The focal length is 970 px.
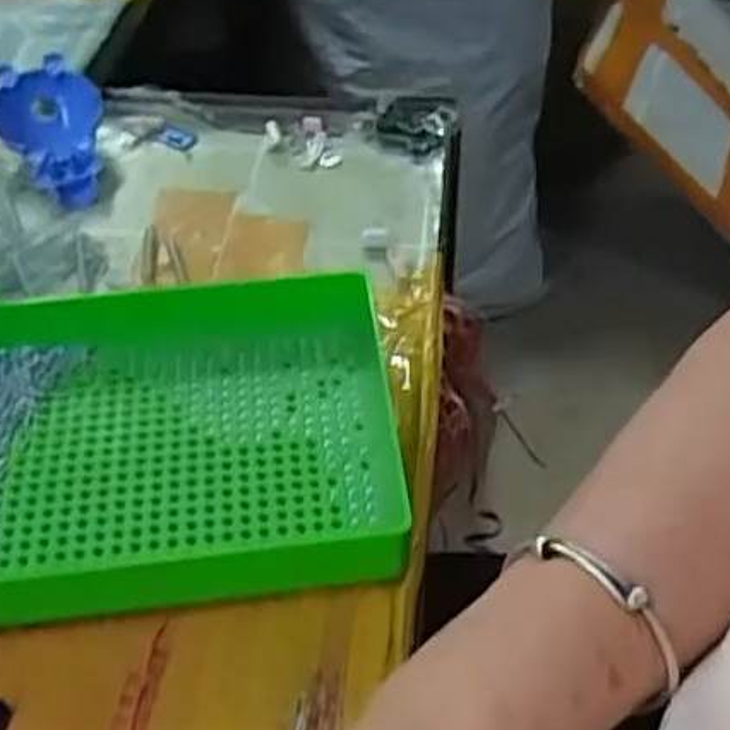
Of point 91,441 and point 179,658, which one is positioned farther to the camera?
point 91,441

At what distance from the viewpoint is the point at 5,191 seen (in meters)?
0.539

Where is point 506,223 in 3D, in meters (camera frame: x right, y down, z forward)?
(0.199, -0.199, 1.362)

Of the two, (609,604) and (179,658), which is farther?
(179,658)

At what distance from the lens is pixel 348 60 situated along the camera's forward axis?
1.158 m

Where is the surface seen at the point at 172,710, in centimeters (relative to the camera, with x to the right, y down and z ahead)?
(-6.7, 12.0, 33.3)

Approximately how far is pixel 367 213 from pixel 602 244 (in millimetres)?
1117

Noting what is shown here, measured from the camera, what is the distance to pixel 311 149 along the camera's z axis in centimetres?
56.9

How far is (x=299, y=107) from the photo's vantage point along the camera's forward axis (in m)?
0.583

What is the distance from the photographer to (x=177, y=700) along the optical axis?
1.100 ft

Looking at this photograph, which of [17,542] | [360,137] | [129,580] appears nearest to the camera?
[129,580]

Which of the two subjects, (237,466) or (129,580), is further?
(237,466)

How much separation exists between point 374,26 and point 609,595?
0.972 metres

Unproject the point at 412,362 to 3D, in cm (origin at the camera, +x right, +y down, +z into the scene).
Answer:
(2.2, -0.1, 44.6)

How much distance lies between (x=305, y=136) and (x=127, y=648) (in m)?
0.329

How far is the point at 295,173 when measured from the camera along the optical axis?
561mm

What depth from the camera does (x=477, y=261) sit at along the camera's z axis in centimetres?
138.9

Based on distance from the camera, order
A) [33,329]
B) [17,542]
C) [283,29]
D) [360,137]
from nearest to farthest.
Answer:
[17,542] < [33,329] < [360,137] < [283,29]

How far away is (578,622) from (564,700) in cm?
2.2

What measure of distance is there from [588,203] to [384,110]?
1.053 metres

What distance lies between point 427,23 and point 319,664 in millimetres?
948

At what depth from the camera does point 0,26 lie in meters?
0.767

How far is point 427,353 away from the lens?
0.430 m
